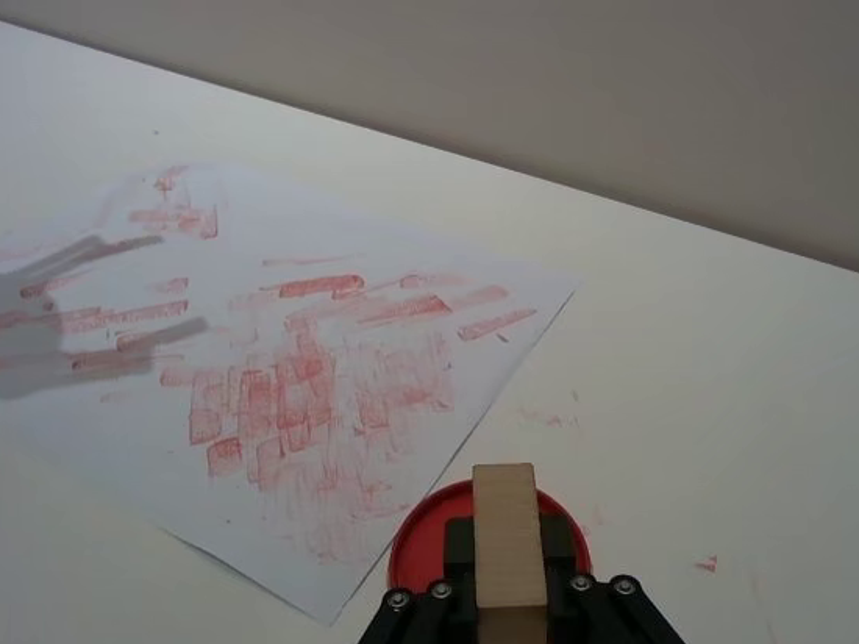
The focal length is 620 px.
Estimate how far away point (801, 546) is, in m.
0.222
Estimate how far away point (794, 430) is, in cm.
26.1
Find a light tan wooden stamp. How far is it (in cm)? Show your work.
Pixel: (508, 554)
Endpoints: (476, 561), (543, 559)
Size in the image = √((543 − 476)² + (561 − 559)²) = 67 px
Actual size ≈ 1.6 cm
Depth = focal length × actual size / size in the image = 620 × 1.6 / 67 = 14.8 cm
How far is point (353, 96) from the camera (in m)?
0.444
